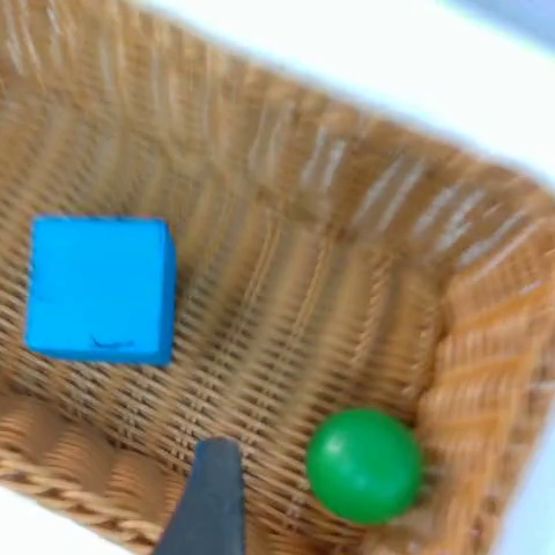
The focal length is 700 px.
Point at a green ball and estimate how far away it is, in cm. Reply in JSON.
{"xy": [363, 459], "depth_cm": 26.9}
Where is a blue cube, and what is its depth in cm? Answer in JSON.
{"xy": [101, 297], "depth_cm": 27.0}
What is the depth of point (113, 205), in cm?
33.2
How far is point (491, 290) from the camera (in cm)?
29.0
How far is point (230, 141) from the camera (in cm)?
31.2
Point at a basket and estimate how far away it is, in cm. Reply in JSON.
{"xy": [365, 265], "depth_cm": 32.2}
